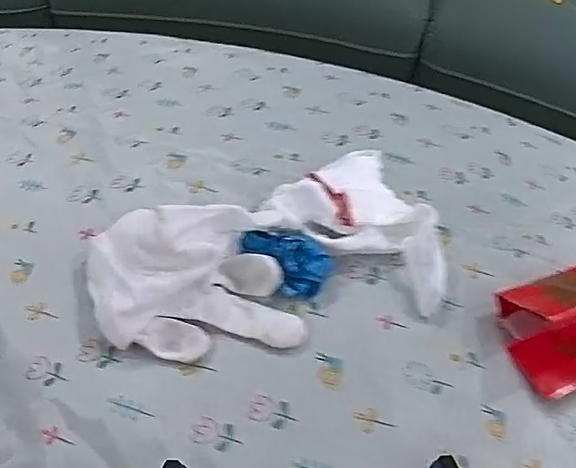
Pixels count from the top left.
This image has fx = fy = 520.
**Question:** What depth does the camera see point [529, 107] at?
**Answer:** 81.4 centimeters, roughly.

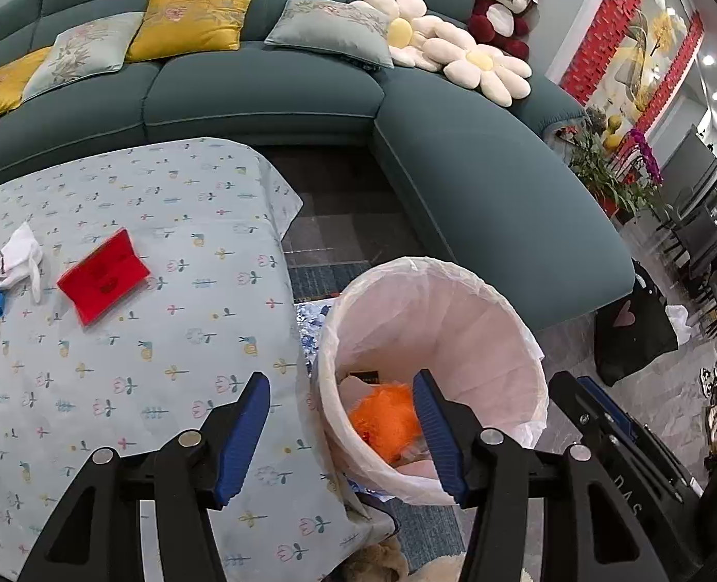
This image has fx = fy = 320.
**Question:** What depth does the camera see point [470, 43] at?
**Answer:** 106.6 centimeters, roughly.

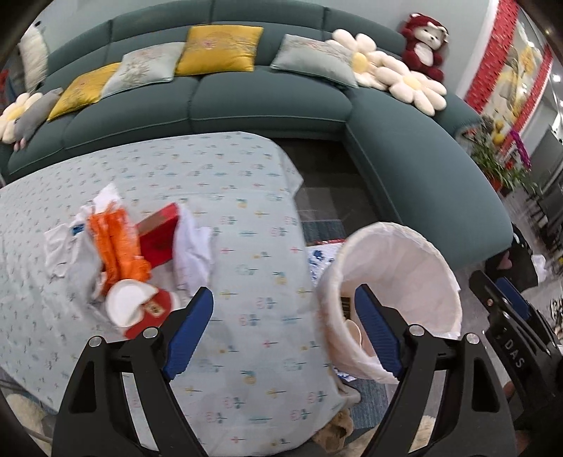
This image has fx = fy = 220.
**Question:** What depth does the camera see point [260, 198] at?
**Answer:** 35.4 centimeters, roughly.

